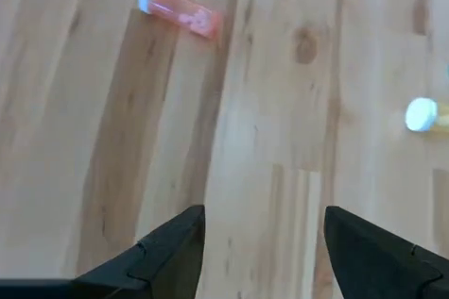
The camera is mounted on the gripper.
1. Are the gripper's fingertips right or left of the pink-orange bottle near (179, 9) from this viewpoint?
right
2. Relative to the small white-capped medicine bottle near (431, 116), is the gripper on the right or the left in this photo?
left
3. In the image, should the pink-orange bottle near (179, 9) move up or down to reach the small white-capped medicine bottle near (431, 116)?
down
